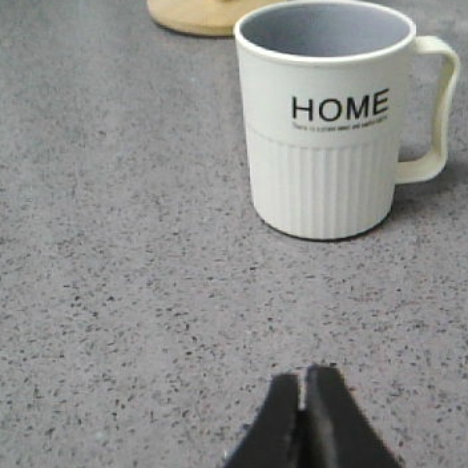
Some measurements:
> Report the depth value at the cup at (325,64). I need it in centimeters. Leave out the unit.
26.7
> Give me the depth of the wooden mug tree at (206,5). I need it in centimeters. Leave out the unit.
57.9
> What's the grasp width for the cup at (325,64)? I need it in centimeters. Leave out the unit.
10.5
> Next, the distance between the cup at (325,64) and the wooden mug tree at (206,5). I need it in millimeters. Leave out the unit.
353
